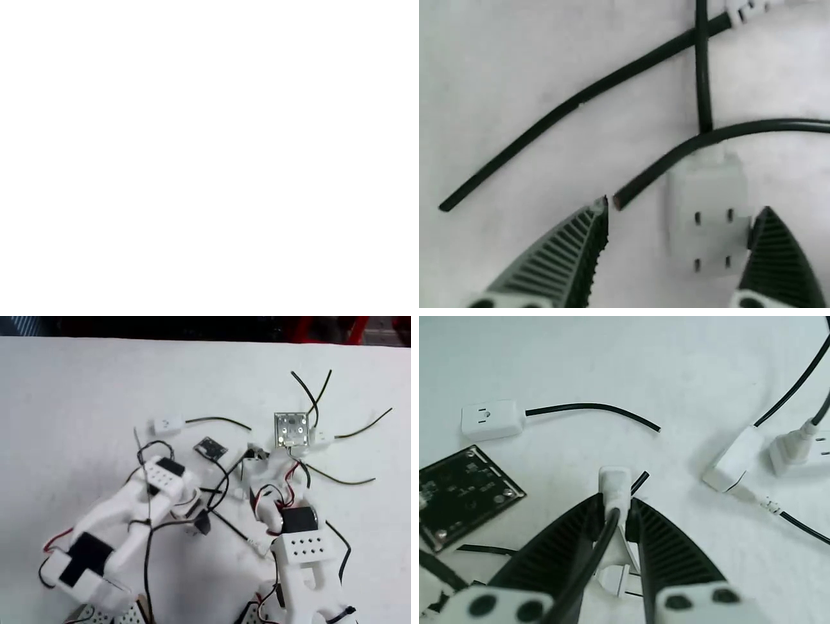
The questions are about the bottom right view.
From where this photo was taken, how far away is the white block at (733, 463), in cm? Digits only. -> 21.6
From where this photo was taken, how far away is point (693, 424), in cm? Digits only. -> 27.2
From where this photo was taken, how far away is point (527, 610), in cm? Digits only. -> 7.2
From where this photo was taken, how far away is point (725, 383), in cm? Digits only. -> 28.7
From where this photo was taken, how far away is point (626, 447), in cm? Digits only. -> 26.7
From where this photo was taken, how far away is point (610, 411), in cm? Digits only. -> 28.4
